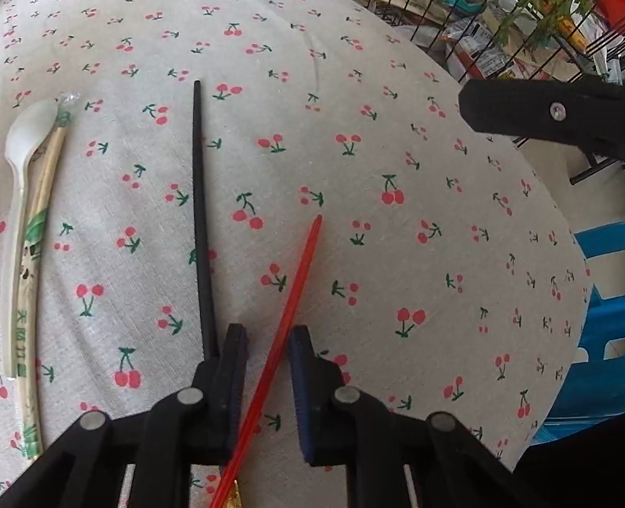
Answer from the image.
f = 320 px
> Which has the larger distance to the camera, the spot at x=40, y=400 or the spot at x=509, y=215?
The spot at x=509, y=215
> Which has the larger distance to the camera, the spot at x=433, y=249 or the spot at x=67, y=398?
The spot at x=433, y=249
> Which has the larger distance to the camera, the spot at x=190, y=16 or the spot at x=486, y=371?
The spot at x=190, y=16
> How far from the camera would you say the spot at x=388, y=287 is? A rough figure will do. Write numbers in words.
One hundred forty-five millimetres
